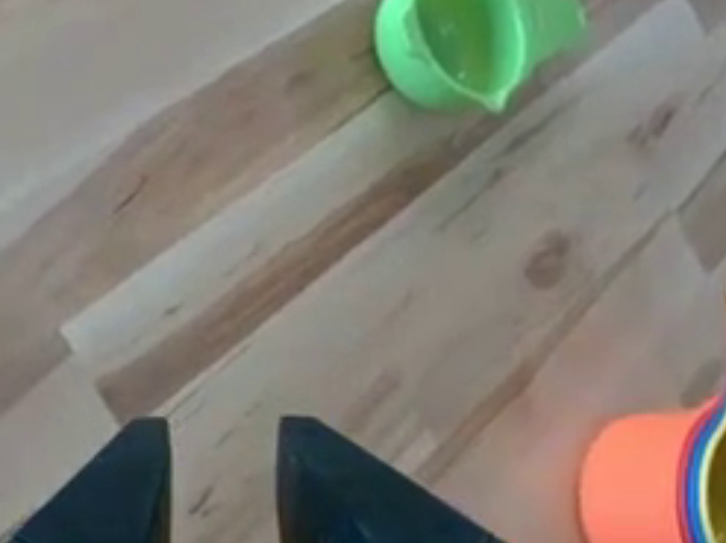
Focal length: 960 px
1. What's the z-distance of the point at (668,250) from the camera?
around 0.534 meters
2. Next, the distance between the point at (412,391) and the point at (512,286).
around 0.080 meters
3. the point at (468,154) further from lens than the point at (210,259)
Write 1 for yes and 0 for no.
1
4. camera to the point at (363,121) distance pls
around 0.417 meters
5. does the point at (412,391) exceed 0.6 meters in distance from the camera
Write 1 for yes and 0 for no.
0
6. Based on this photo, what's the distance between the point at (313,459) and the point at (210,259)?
around 0.268 meters
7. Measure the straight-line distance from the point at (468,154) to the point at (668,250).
around 0.140 meters
